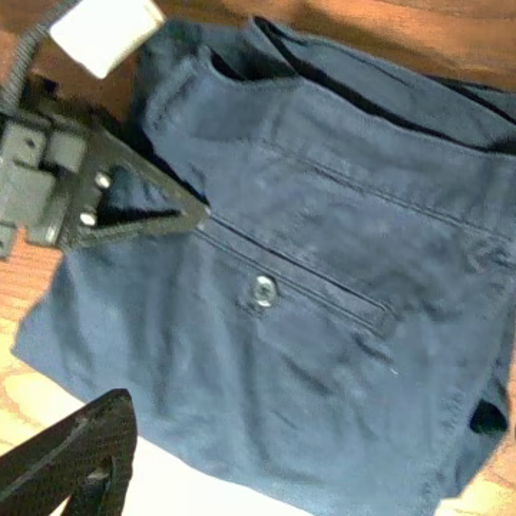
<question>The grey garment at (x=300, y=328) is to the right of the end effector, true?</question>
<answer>No</answer>
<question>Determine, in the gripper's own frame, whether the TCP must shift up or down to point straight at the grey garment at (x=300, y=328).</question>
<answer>Go down.</answer>
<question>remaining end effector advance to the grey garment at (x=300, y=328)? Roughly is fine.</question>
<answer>0.15 metres along the approach axis.</answer>
